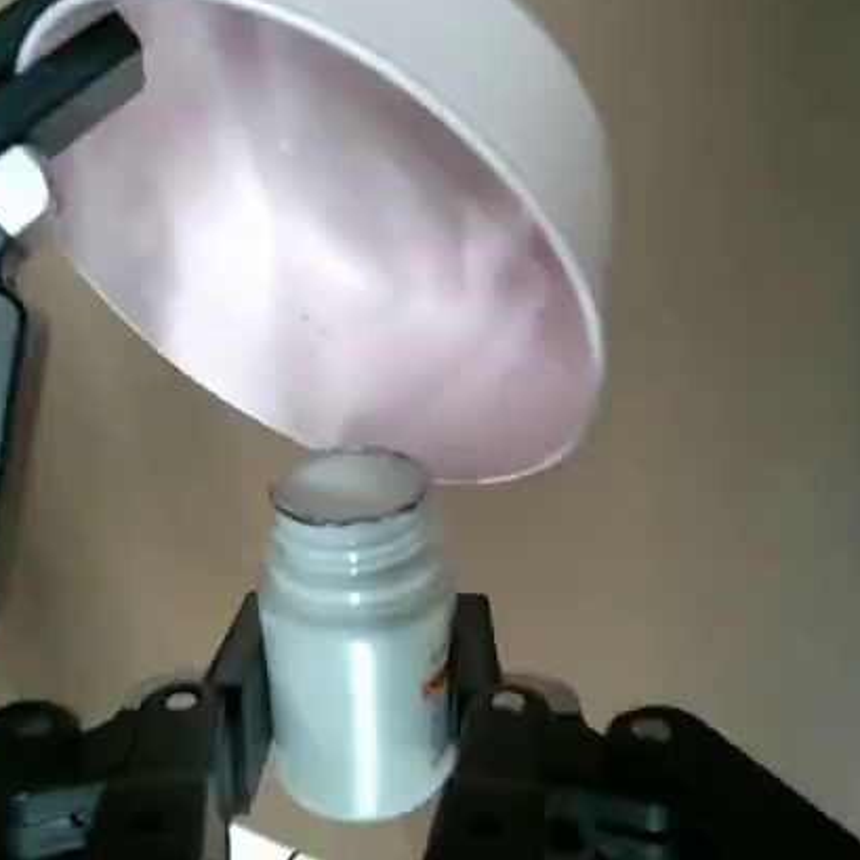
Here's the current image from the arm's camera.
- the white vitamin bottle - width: 2.9 centimeters
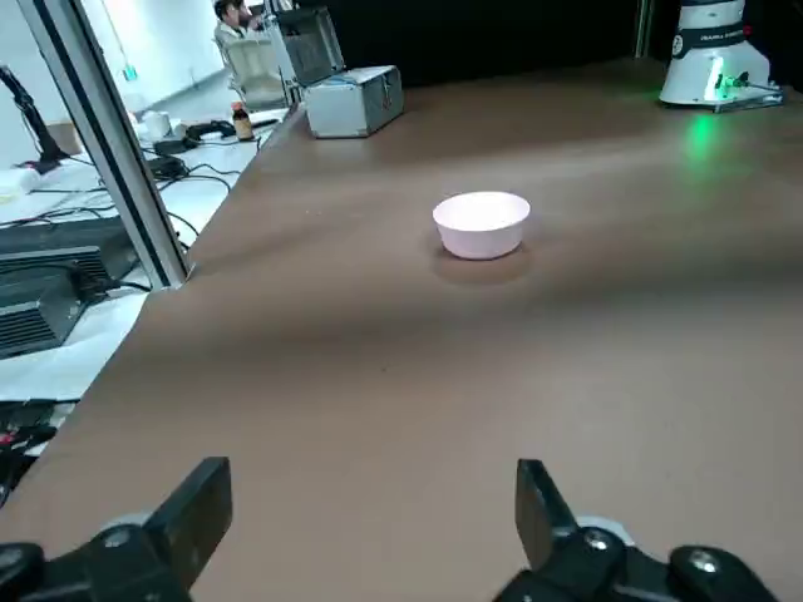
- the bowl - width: 10.1 centimeters
